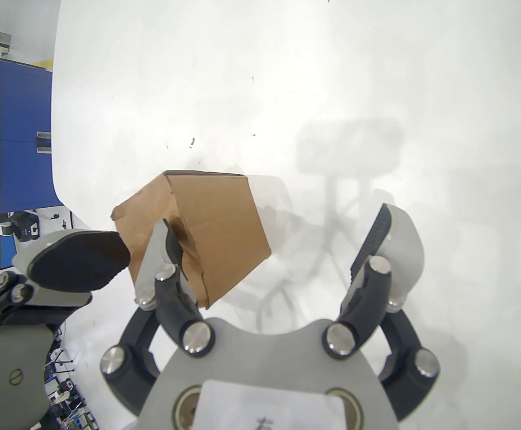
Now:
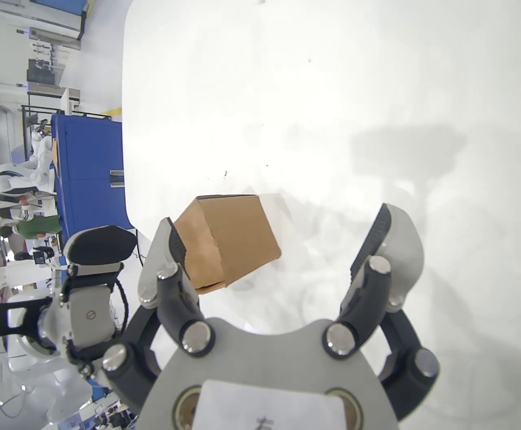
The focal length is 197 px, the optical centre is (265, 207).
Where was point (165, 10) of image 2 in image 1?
out of view
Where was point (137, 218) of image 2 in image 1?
[68, 193]
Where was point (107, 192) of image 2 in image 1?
[33, 159]
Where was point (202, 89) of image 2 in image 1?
[168, 25]
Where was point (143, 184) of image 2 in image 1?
[77, 149]
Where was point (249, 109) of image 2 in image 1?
[233, 56]
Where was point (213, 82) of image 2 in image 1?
[184, 16]
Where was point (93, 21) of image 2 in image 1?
out of view
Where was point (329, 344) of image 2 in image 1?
on the gripper
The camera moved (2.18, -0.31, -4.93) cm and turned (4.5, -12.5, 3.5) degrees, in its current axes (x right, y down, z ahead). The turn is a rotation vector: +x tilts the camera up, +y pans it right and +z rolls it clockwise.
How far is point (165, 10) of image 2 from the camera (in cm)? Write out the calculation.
In image 1: out of view, so can't triangulate
Estimated depth ≈ 33.7 cm
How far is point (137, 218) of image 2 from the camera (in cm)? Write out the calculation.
In image 1: (68, 193)
Lens distortion: too large to triangulate
Estimated depth ≈ 53.1 cm
